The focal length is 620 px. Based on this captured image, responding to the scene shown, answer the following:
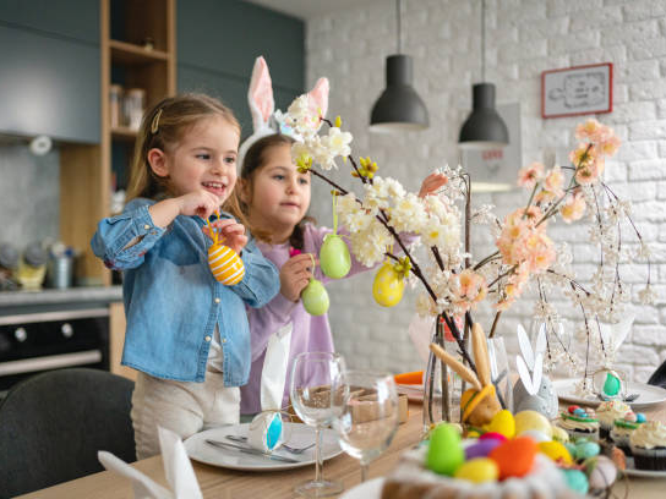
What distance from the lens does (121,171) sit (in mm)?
3700

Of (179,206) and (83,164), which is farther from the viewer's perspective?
(83,164)

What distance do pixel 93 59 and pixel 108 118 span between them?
297 millimetres

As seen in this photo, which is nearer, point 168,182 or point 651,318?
point 168,182

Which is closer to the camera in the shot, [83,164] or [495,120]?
[495,120]

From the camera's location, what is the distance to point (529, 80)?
3.38 m

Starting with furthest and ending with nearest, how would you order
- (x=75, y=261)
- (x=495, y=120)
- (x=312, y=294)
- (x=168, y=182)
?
(x=75, y=261) > (x=495, y=120) > (x=168, y=182) > (x=312, y=294)

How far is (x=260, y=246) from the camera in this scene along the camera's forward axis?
5.88ft

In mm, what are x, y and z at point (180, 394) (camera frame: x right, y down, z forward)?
(-318, 303, 1307)

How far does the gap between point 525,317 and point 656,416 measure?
2216 mm

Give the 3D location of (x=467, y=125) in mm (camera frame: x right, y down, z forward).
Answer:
(598, -554, 2772)

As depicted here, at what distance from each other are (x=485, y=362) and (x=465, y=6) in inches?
126

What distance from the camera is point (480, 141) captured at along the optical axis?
2732 millimetres

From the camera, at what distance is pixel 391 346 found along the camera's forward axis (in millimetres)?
3940

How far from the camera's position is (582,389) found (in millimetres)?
1086

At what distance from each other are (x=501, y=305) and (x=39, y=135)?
2779 mm

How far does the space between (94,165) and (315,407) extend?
112 inches

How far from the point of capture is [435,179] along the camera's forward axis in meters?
0.98

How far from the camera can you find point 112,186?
11.1 ft

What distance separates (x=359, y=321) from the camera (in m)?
4.08

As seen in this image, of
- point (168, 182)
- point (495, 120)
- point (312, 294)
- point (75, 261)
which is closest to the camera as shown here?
point (312, 294)

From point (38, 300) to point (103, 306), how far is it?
34 cm

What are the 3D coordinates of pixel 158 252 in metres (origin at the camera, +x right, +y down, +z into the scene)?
(-0.38, 0.01, 1.36)
